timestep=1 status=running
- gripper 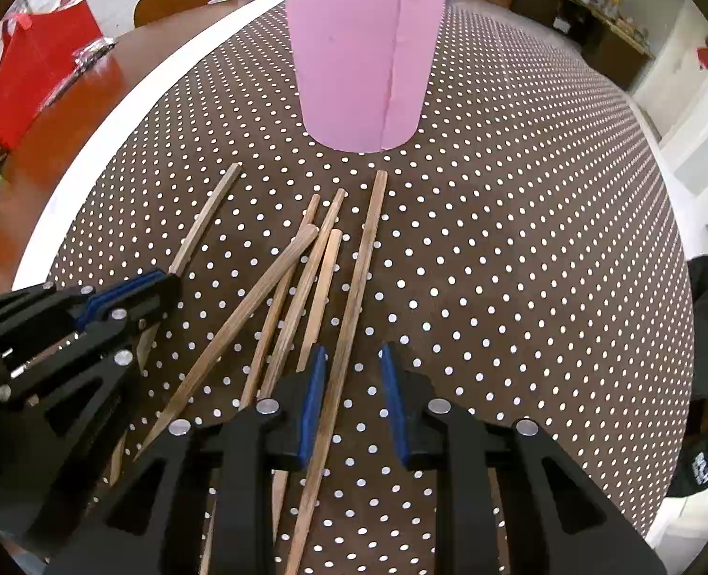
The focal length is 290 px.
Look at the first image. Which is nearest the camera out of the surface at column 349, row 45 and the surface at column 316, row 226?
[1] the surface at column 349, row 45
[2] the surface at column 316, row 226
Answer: 1
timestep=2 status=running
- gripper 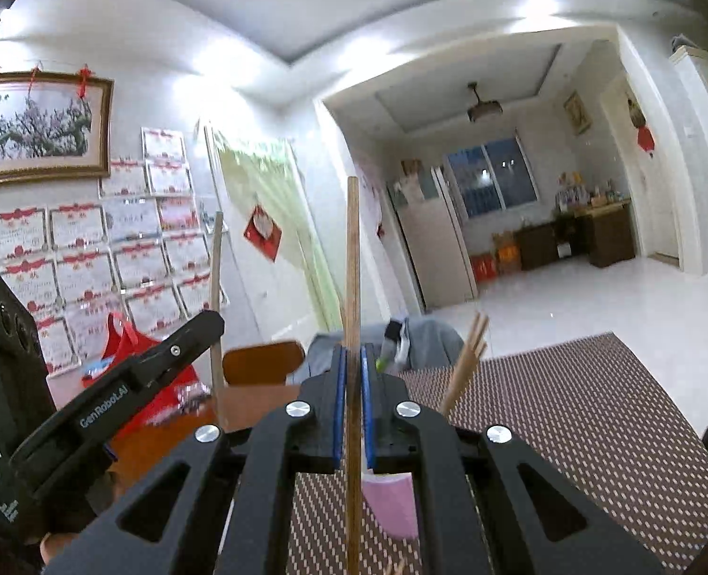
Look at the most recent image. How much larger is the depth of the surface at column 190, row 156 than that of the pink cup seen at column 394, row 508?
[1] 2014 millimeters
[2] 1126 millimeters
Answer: 2
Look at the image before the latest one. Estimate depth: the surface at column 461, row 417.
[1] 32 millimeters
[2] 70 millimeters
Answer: 2
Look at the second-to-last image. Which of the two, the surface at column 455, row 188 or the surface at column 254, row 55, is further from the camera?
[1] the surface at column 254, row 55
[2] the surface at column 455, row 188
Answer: 1
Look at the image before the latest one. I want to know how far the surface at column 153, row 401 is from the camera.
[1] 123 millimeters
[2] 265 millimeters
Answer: 1
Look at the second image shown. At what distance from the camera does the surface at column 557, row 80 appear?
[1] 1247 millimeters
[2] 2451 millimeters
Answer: 2
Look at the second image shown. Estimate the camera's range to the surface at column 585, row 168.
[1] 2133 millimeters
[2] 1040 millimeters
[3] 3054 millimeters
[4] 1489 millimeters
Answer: 3
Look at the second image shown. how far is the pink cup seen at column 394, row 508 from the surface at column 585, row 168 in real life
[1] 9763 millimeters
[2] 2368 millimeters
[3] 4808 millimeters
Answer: 3
